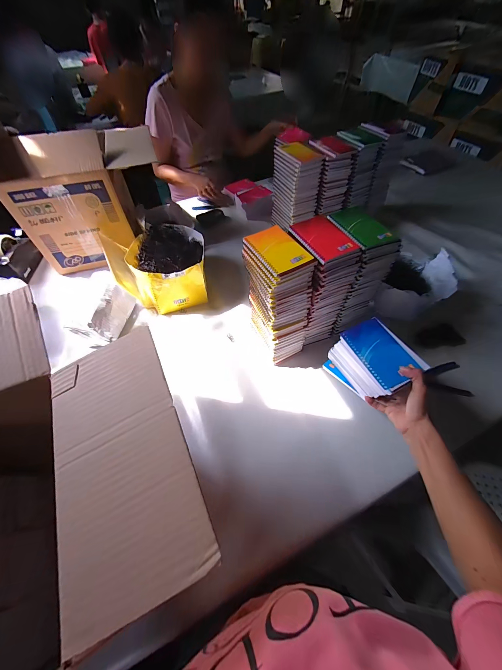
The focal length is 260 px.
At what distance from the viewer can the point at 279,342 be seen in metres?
0.603

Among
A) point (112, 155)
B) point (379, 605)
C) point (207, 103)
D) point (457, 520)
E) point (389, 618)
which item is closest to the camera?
point (389, 618)

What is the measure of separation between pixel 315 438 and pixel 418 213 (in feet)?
3.727

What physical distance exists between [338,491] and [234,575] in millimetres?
233

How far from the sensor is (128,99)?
1414mm

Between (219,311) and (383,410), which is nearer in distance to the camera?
(383,410)

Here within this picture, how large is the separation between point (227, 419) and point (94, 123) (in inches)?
81.17

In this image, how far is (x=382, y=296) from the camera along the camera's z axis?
717 millimetres

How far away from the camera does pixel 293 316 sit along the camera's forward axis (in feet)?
1.829

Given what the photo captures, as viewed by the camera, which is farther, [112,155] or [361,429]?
[112,155]

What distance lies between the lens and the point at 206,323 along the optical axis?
28.95 inches

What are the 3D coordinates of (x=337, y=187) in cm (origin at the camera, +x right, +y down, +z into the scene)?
(26.4, -45.1, 79.6)

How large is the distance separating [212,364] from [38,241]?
64.6 centimetres

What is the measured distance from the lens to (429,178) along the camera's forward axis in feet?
3.758

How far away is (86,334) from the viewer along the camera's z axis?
2.165 feet

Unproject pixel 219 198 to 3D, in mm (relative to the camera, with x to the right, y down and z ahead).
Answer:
(-131, -563, 1072)

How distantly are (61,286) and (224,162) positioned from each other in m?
0.911

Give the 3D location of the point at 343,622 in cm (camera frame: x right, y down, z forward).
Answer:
(7.7, 24.0, 21.8)

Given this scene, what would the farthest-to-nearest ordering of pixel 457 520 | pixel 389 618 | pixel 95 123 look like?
pixel 95 123 → pixel 457 520 → pixel 389 618

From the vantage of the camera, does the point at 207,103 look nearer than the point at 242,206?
No

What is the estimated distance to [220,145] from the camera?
1.197 meters

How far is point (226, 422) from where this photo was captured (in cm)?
56.3

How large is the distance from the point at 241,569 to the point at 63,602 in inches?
12.16
